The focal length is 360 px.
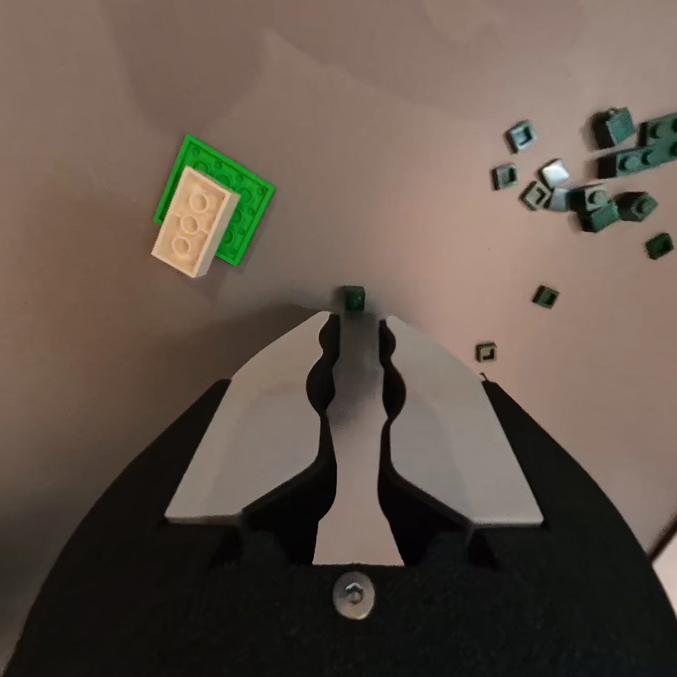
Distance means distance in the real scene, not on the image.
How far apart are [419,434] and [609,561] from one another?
0.122ft

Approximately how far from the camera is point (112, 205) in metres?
0.138

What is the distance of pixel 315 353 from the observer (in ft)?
0.341

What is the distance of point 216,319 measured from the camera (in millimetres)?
153

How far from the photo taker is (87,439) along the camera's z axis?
171 millimetres

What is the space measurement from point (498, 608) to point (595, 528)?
0.026 meters

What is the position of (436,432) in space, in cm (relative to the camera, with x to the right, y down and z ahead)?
(2.2, 2.1, 7.8)

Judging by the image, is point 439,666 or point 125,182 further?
point 125,182

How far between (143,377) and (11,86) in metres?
0.107

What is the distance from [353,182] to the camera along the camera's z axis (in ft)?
0.445

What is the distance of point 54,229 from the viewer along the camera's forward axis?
0.141 metres

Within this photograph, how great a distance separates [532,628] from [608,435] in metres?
0.173

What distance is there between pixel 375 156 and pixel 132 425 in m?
0.155

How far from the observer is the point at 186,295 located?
149 millimetres

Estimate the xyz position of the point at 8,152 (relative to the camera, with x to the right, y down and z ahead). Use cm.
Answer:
(-11.3, -6.4, 13.2)

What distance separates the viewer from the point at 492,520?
6.1cm

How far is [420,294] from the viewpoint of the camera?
0.150m

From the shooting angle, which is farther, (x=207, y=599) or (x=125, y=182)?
(x=125, y=182)

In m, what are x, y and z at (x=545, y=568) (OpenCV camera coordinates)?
(0.032, 0.036, 0.053)

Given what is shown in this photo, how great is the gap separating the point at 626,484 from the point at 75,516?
0.288m
